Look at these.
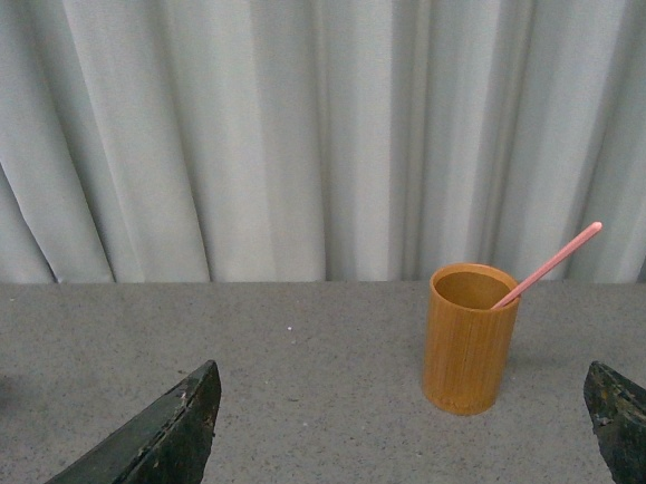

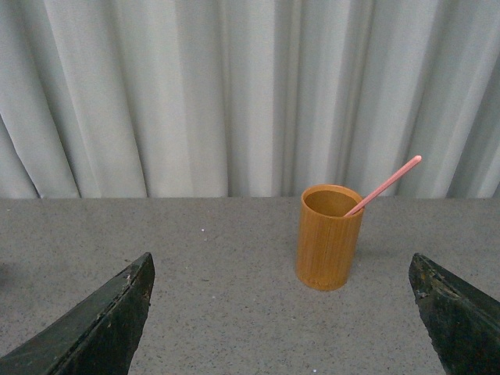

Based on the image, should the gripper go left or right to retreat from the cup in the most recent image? left
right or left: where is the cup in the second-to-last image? right
